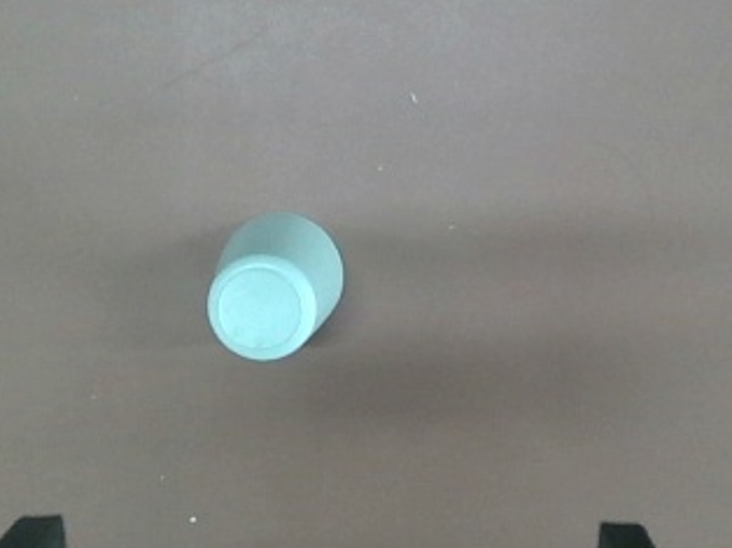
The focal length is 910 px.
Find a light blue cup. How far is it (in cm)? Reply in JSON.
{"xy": [280, 276], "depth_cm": 45.6}
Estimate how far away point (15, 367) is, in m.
0.552
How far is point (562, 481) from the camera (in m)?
0.565
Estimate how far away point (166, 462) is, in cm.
56.2
